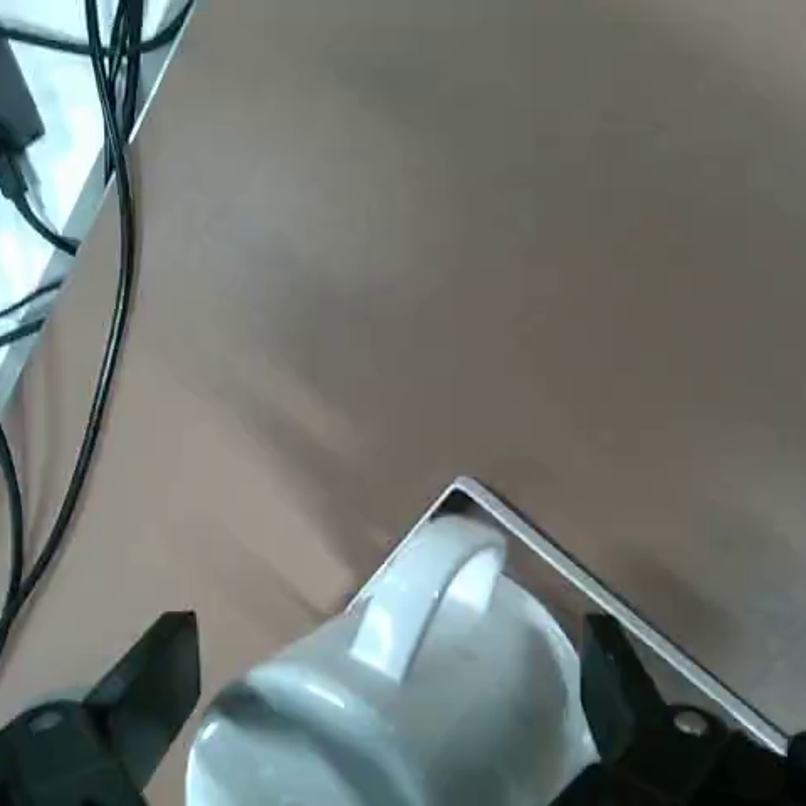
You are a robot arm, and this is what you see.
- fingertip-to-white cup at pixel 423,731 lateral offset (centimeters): right 0.8
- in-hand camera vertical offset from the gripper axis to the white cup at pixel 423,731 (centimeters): down 1.5
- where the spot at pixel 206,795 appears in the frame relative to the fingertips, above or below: below
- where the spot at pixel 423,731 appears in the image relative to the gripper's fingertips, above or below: below
